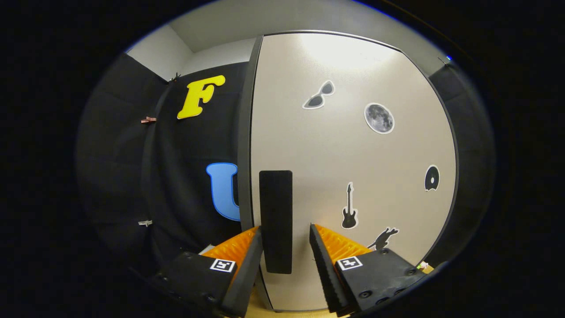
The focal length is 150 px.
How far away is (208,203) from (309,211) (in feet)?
1.990

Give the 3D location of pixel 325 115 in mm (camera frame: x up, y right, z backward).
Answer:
(63, 49, -153)

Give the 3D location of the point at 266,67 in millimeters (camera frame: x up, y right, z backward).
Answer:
(172, -27, -174)

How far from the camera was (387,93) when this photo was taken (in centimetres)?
14.1

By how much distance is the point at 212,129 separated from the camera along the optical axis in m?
0.609

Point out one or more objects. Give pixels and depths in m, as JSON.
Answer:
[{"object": "beige cabinet door", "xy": [353, 150], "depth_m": 0.144}]

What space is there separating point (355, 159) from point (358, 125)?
4.7 cm

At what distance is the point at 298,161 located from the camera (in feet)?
0.499

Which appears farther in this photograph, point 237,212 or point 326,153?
point 237,212

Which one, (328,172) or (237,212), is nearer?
(328,172)

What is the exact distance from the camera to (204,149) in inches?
23.61

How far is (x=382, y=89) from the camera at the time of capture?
0.142 m

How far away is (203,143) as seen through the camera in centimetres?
60.2

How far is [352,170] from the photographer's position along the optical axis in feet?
0.467

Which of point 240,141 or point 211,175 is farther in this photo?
point 211,175

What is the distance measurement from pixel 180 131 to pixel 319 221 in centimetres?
81.3

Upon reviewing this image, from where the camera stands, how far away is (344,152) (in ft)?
0.478

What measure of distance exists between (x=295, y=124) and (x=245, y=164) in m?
0.078
